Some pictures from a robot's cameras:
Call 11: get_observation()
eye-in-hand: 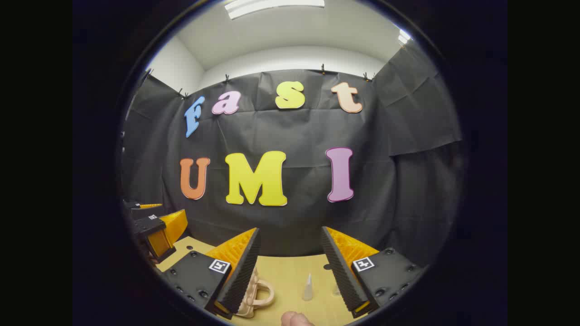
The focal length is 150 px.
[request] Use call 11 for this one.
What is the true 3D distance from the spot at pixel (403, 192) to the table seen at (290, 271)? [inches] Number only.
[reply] 37.4
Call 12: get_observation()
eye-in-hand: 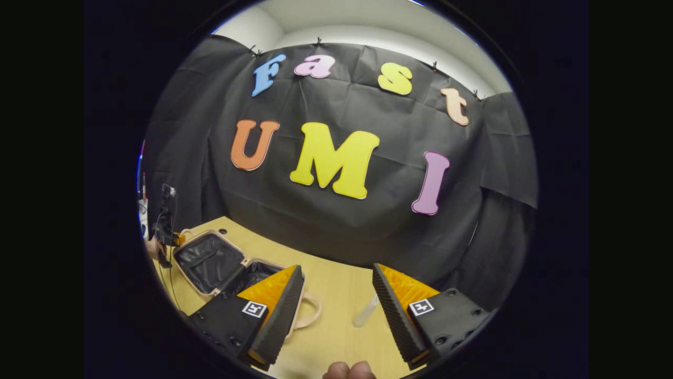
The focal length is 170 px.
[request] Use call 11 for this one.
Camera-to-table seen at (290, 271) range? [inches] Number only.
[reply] 22.0
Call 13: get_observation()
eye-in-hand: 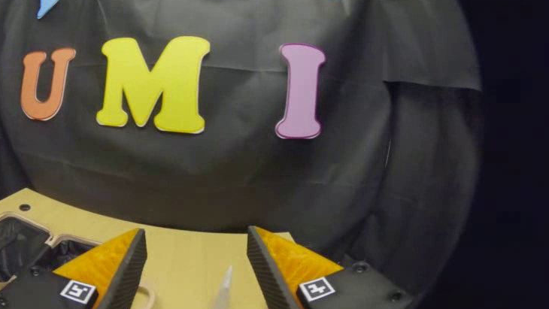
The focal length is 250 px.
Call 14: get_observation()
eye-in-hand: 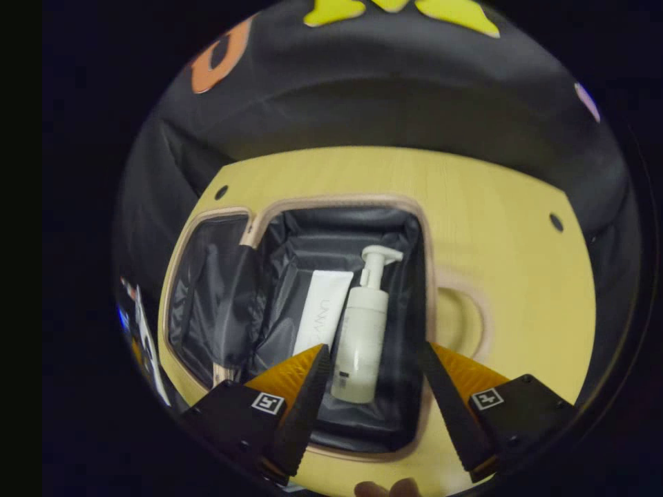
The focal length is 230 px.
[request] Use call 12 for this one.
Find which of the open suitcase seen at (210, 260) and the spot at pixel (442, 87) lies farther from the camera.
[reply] spot at pixel (442, 87)
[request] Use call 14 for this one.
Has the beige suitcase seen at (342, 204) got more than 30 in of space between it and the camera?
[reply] no
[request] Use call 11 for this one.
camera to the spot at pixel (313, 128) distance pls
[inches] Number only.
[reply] 34.5
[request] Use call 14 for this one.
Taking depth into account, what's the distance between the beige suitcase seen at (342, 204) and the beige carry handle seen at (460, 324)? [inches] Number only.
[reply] 9.4
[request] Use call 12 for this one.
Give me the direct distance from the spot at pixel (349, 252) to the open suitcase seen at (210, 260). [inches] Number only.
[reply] 26.3
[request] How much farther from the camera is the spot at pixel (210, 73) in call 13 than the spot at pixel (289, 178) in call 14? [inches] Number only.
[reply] 9.8
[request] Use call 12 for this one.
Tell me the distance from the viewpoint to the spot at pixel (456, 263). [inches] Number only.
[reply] 30.4
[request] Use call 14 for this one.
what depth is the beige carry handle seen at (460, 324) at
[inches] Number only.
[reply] 9.1
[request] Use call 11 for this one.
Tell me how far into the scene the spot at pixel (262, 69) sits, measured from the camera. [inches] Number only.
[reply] 44.9
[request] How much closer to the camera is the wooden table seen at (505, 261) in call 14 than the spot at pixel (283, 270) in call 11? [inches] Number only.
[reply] 12.4
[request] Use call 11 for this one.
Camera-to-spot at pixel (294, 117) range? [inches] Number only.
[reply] 35.0
